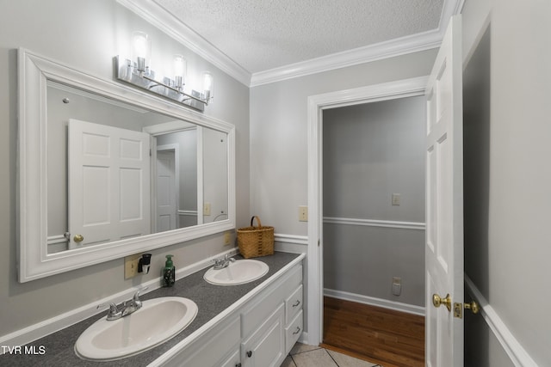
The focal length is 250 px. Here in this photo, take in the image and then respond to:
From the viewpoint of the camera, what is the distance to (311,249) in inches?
82.6

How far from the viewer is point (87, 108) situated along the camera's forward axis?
1.18 meters

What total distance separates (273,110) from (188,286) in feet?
5.16

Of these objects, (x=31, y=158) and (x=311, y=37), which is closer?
(x=31, y=158)

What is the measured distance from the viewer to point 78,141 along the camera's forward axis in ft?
3.73

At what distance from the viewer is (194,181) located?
5.86 feet

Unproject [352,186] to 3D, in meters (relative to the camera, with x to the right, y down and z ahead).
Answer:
(0.88, 0.03, 2.89)

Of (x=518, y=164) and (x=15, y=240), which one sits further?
(x=15, y=240)

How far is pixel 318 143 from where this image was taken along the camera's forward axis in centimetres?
210

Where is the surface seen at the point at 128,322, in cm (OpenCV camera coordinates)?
(-65, 62, 113)

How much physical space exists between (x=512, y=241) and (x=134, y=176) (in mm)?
1614

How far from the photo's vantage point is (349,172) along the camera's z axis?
2.90 metres

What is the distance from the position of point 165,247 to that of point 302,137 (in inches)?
52.4

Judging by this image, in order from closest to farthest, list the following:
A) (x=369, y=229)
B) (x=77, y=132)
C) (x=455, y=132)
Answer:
(x=455, y=132), (x=77, y=132), (x=369, y=229)

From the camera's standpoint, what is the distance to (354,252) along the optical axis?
113 inches

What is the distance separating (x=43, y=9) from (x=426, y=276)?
2348 mm

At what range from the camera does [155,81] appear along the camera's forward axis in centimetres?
141

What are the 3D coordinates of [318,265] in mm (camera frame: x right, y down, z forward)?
(352, 676, 2100)

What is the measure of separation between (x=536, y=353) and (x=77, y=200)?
1.62m

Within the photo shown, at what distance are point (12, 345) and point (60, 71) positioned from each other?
1.06 metres

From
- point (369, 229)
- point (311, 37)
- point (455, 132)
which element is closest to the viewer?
point (455, 132)

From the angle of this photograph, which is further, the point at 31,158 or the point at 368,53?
the point at 368,53

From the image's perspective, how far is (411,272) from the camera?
2582 millimetres
